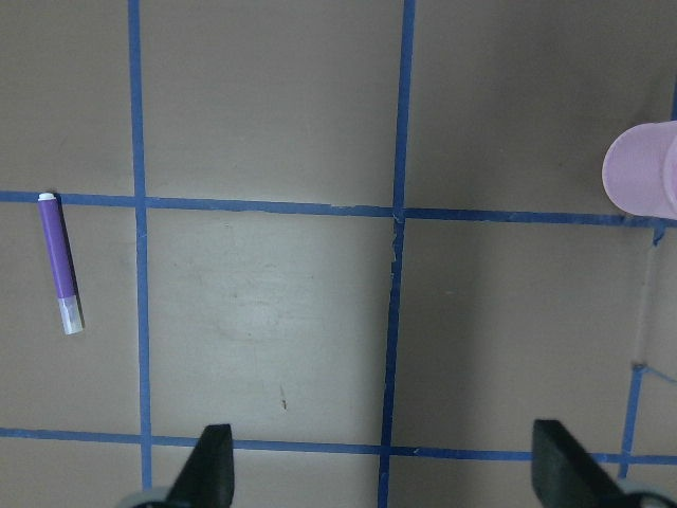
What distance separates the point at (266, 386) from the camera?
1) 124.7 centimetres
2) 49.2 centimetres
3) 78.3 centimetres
2) 49.2 centimetres
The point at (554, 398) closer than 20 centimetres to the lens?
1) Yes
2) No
2) No
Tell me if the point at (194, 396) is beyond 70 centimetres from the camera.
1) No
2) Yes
1) No
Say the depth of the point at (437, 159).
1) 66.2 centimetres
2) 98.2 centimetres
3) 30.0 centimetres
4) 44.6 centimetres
4) 44.6 centimetres
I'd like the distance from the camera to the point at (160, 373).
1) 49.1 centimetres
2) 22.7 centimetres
1) 49.1 centimetres
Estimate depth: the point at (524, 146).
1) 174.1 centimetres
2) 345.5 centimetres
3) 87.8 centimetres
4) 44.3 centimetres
4) 44.3 centimetres
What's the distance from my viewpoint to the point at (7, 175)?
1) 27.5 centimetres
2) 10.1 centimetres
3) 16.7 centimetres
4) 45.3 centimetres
4) 45.3 centimetres
